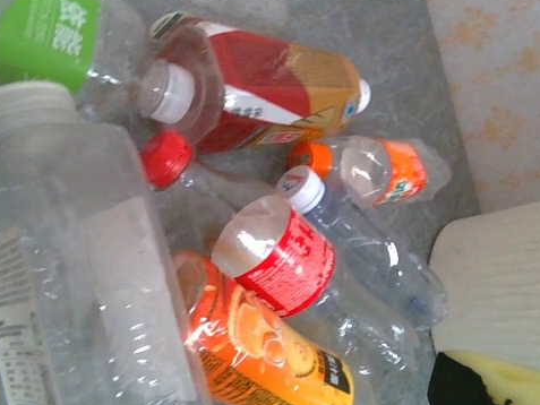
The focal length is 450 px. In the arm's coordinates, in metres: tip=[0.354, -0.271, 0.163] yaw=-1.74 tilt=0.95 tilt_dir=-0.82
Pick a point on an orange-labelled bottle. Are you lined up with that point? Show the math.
Orange-labelled bottle: at (283, 373)
Going straight down, the gripper lands at: (61, 357)
Error right in the picture: about 0.120 m
Error up in the picture: about -0.014 m
Picture right, in the arm's axes = (cos(yaw), sin(yaw)) = (cos(-1.74), sin(-1.74)) = (-0.168, -0.986)
Picture up, in the arm's axes = (-sin(yaw), cos(yaw)) = (0.986, -0.168)
Move = error right * picture right + error up * picture up = 0.120 * (-0.168, -0.986) + (-0.014) * (0.986, -0.168) = (-0.034, -0.116) m
New position = tip + move = (0.354, -0.271) + (-0.034, -0.116) = (0.320, -0.387) m
Distance to move = sqrt((-0.034)^2 + (-0.116)^2) = 0.121 m
Lined up (within 0.02 m)? 0.121 >= 0.02, so no
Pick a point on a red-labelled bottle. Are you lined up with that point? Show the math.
Red-labelled bottle: at (283, 261)
Going straight down, the gripper lands at: (61, 357)
Error right in the picture: about 0.126 m
Error up in the picture: about 0.045 m
Picture right, in the arm's axes = (cos(yaw), sin(yaw)) = (cos(-1.74), sin(-1.74)) = (-0.168, -0.986)
Picture up, in the arm's axes = (-sin(yaw), cos(yaw)) = (0.986, -0.168)
Move = error right * picture right + error up * picture up = 0.126 * (-0.168, -0.986) + 0.045 * (0.986, -0.168) = (0.023, -0.132) m
New position = tip + move = (0.354, -0.271) + (0.023, -0.132) = (0.377, -0.403) m
Distance to move = sqrt(0.023^2 + (-0.132)^2) = 0.134 m
Lined up (within 0.02 m)? 0.134 >= 0.02, so no
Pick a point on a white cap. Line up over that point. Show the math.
White cap: at (27, 105)
Going straight down, the gripper lands at: (61, 357)
Error right in the picture: about -0.017 m
Error up in the picture: about 0.095 m
Picture right, in the arm's axes = (cos(yaw), sin(yaw)) = (cos(-1.74), sin(-1.74)) = (-0.168, -0.986)
Picture up, in the arm's axes = (-sin(yaw), cos(yaw)) = (0.986, -0.168)
Move = error right * picture right + error up * picture up = -0.017 * (-0.168, -0.986) + 0.095 * (0.986, -0.168) = (0.097, 0.001) m
New position = tip + move = (0.354, -0.271) + (0.097, 0.001) = (0.451, -0.270) m
Distance to move = sqrt(0.097^2 + 0.001^2) = 0.097 m
Lined up before moving (within 0.02 m)? 0.097 >= 0.02, so no
